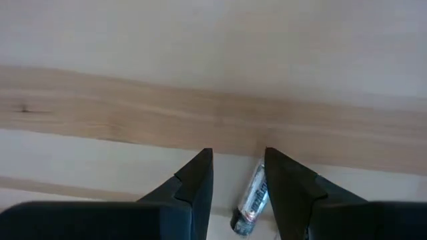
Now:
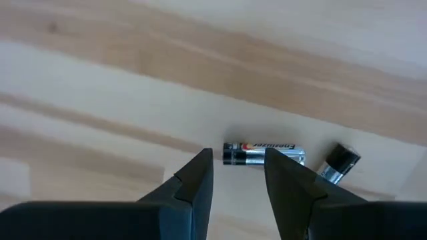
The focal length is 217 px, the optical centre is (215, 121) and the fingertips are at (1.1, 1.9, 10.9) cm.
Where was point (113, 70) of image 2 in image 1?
[88, 140]
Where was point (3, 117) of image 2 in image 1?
out of view
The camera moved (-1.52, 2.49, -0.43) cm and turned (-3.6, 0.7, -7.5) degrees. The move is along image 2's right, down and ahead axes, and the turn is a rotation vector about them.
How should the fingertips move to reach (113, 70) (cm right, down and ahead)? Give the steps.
In image 1: (88, 140)
Lens distortion: small
Corrected for the turn = (88, 140) rotated by (3.6, -0.7, 7.5) degrees = (84, 109)
Parallax in y = 109 - 70 = 39 px
Pixels from centre = 109 - 121 = -12 px
Depth = (focal length × move down - pixels from centre × move ahead) / parallax = (217 × 2.49 - (-12) × (-0.43)) / 39 = (540.33 - 5.16) / 39 = 535.17 / 39 = 13.7 cm
Right of the camera = (x - centre x) × depth / focal length = (113 - 215) × 13.7 / 217 = -6.4 cm
Down from the camera = (y - centre y) × depth / focal length = (70 - 121) × 13.7 / 217 = -3.2 cm
From the fingertips = (right, down, depth) - fingertips = (-6.4, -3.2, 13.7) - (1.1, 1.9, 10.9) = (-7.5, -5.1, 2.8) cm
If I closed now, would that point be between the fingertips? no
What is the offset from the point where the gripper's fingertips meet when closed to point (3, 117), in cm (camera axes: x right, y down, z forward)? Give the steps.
In image 1: out of view, so can't triangulate
Estimated depth ≈ 14.7 cm
Right of the camera = (x - centre x) × depth / focal length = (3 - 215) × 14.7 / 217 = -14.4 cm
Down from the camera = (y - centre y) × depth / focal length = (117 - 121) × 14.7 / 217 = -0.3 cm
From the fingertips = (right, down, depth) - fingertips = (-14.4, -0.3, 14.7) - (1.1, 1.9, 10.9) = (-15.5, -2.2, 3.8) cm
If I closed now, would that point be between the fingertips? no
